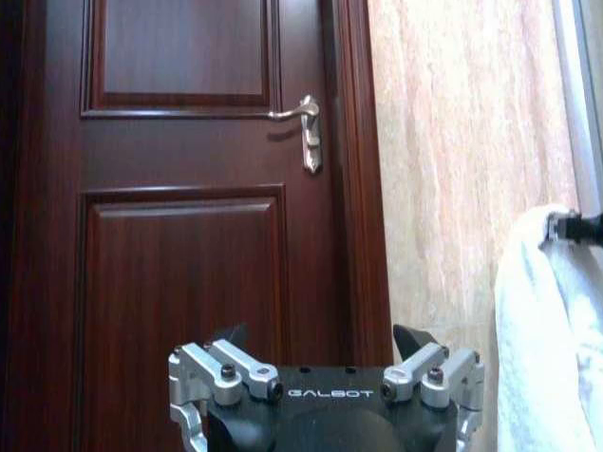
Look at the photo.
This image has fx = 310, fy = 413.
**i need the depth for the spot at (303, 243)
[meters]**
I'd estimate 0.72 meters.

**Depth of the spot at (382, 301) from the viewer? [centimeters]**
The camera is 60 centimeters from the spot at (382, 301).

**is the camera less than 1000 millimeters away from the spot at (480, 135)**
Yes.

